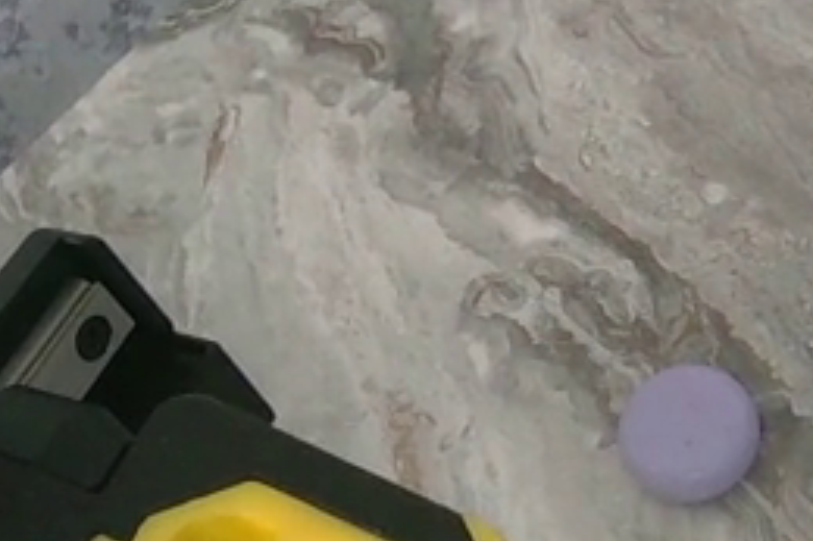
Looking at the gripper camera image, is the lilac disc wider than 6.9 cm?
[A] Yes
[B] No
[B]
Which way sideways should the lilac disc move so that it sits halfway across the photo horizontally?
[A] left
[B] right
[A]
